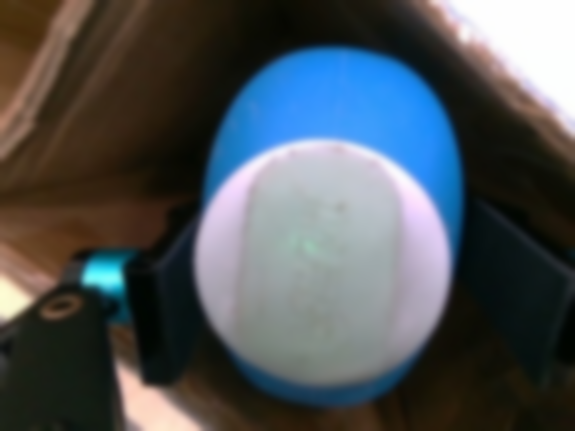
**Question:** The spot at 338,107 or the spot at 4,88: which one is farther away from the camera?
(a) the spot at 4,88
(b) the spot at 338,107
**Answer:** a

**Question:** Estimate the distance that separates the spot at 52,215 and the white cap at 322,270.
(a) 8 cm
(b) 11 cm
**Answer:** a

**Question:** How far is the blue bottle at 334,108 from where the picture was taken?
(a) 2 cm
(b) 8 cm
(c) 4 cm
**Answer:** b

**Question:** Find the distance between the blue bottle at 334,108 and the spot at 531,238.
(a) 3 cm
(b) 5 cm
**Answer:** b

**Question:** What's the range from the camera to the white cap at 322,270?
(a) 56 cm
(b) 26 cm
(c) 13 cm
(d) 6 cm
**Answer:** d

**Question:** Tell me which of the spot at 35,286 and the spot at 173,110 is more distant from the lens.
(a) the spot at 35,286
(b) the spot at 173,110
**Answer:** b

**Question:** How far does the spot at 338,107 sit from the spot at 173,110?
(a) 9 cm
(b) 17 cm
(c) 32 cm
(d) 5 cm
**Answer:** a

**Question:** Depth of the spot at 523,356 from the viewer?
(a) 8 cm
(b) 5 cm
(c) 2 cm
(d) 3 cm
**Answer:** a

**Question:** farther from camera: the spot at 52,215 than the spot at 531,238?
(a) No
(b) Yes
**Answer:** b

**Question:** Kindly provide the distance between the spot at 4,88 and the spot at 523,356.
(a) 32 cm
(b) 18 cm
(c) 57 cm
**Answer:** b

